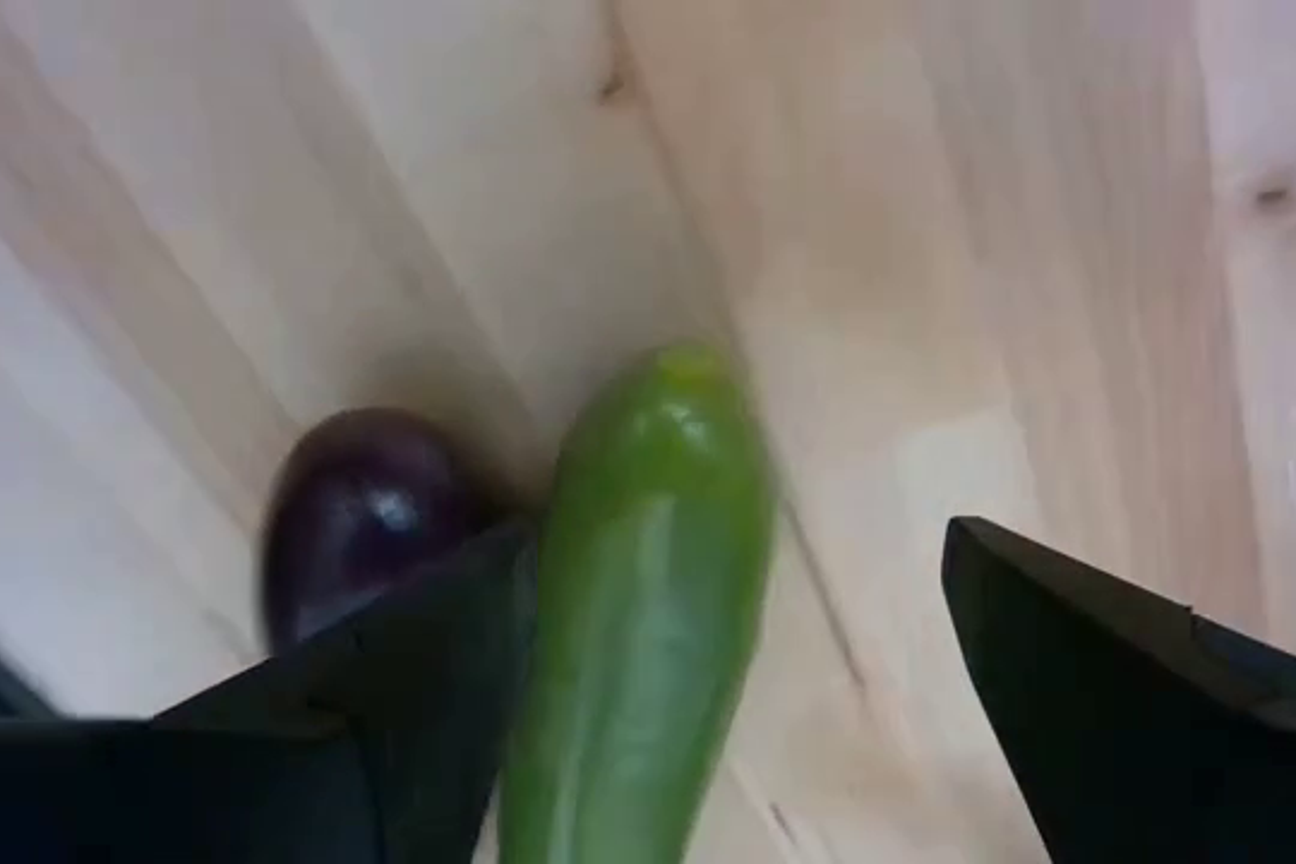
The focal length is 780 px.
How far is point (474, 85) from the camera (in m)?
0.13
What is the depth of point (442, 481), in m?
0.14
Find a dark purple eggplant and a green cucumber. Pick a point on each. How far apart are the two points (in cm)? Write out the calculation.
Dark purple eggplant: pixel (356, 519), depth ≈ 12.9 cm
Green cucumber: pixel (642, 627), depth ≈ 12.8 cm
Gap in the image plane ≈ 5.1 cm
Depth gap = 12.9 - 12.8 = 0.1 cm
Distance = √(gap in the image plane² + depth gap²) = √(5.1² + 0.1²) = 5.1 cm
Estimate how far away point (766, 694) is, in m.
0.19
